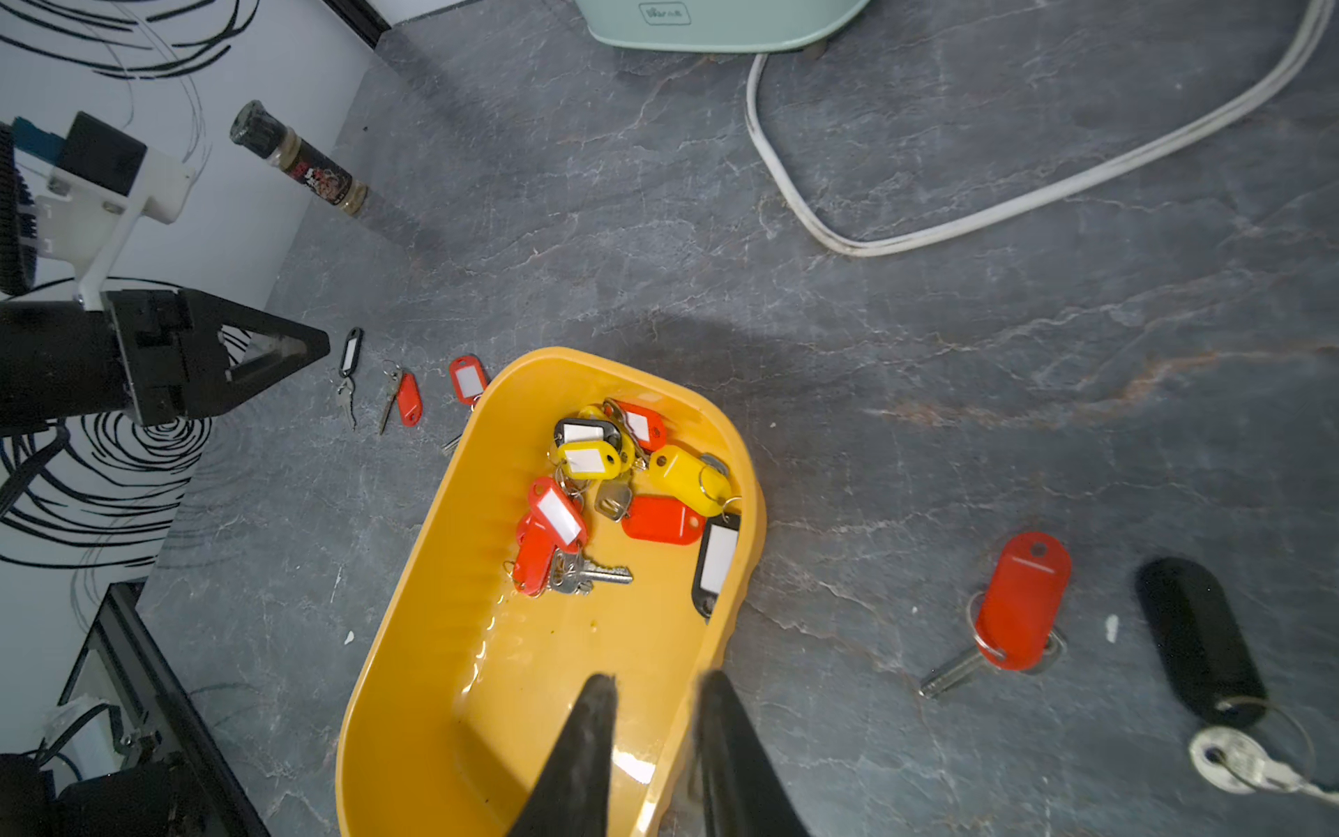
Query: With the camera looking straight north, which compass direction, west or east, leads from the red-tagged key at (662, 521) toward the round-headed black-tagged key at (1192, 623)?
Result: east
Query: Which side of the red-tagged key at (662, 521), left or right in the image, would need padding to protect it from a sideways knock against the round-headed black-tagged key at (1192, 623)?
Result: right
